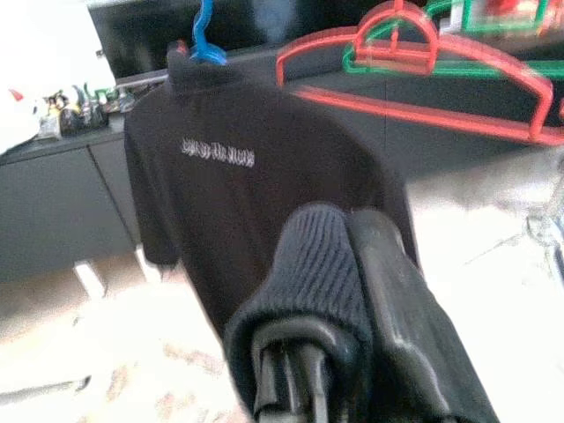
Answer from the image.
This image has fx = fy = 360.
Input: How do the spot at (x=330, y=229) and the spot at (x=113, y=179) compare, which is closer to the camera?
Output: the spot at (x=330, y=229)
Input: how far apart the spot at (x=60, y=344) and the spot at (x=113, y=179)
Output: approximately 21.7 in
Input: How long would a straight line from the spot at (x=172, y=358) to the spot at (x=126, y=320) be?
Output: approximately 9.2 in
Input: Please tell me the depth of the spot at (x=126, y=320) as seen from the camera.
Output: approximately 43.1 in
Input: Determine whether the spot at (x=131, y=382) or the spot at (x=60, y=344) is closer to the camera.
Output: the spot at (x=131, y=382)
